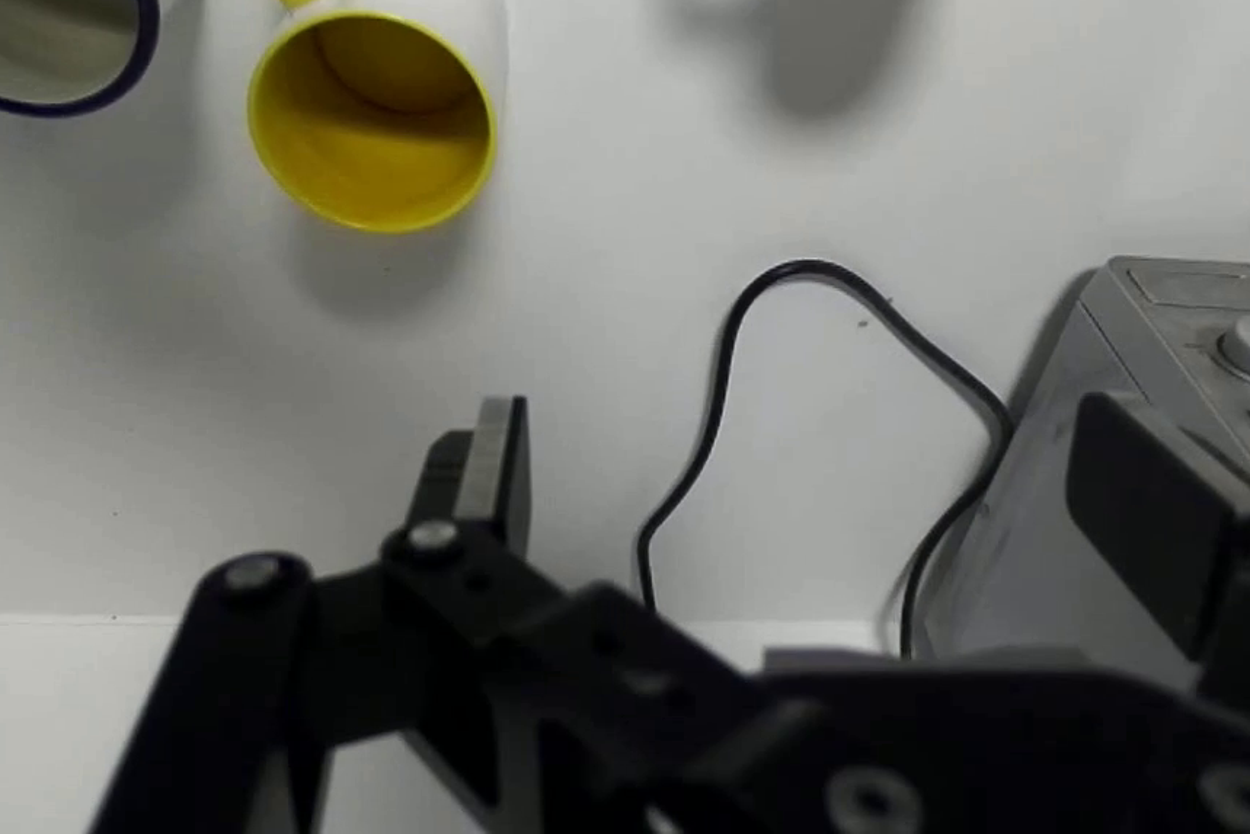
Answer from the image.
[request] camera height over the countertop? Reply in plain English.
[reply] The lens's height over the countertop is 40.0 cm.
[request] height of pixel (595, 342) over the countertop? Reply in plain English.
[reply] Relative to the countertop, the height of pixel (595, 342) is 0.0 cm.
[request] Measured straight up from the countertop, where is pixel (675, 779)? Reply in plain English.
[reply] Measured up from the countertop, pixel (675, 779) is at 36.2 cm.
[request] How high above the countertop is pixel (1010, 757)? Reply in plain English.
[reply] Pixel (1010, 757) is 35.9 cm above the countertop.
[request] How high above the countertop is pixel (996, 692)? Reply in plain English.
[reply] Measured up from the countertop, pixel (996, 692) is at 35.2 cm.
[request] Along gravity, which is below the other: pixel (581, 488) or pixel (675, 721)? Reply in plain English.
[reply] Of pixel (581, 488) and pixel (675, 721), pixel (581, 488) is lower.
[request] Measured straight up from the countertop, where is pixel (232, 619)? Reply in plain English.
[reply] Pixel (232, 619) is 33.8 cm above the countertop.
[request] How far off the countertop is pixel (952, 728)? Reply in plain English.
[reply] Measured up from the countertop, pixel (952, 728) is at 35.6 cm.
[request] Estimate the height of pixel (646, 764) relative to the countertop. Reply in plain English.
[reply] Measured up from the countertop, pixel (646, 764) is at 36.0 cm.
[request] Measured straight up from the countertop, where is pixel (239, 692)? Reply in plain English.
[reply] Pixel (239, 692) is 34.9 cm above the countertop.
